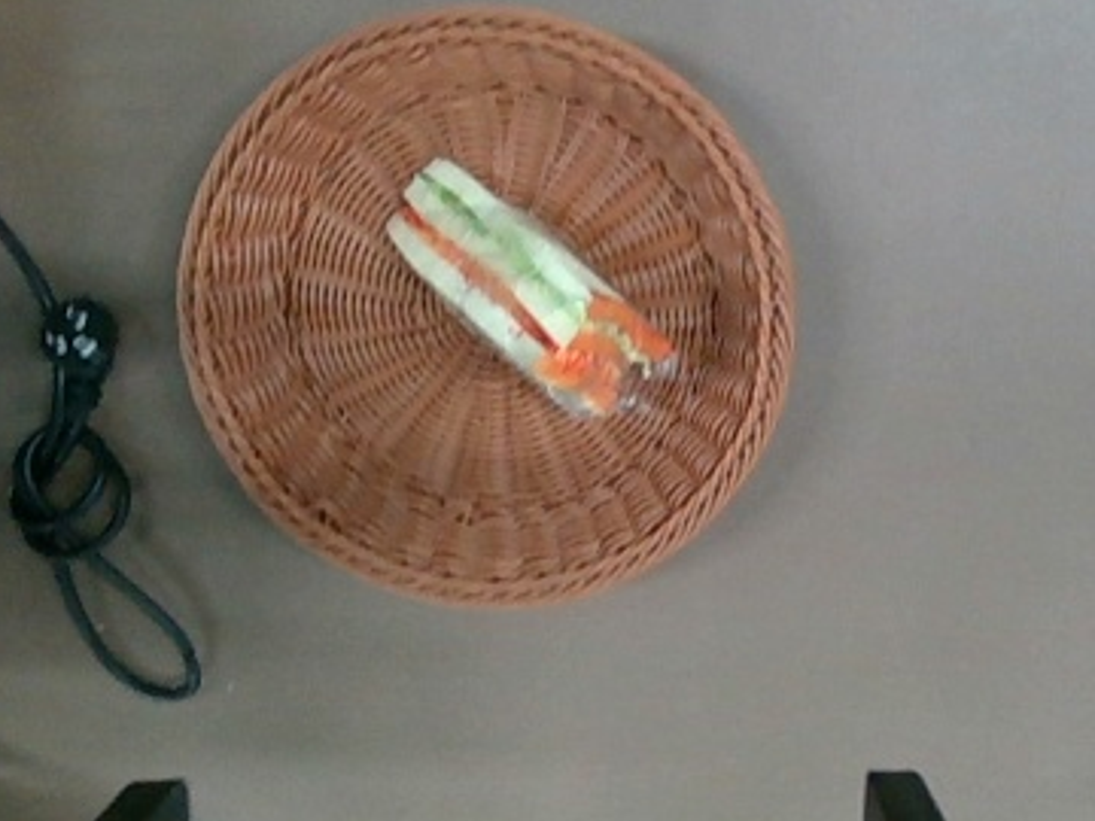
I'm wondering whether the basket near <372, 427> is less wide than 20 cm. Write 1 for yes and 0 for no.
0
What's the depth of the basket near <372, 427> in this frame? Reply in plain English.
The camera is 61.4 cm from the basket near <372, 427>.
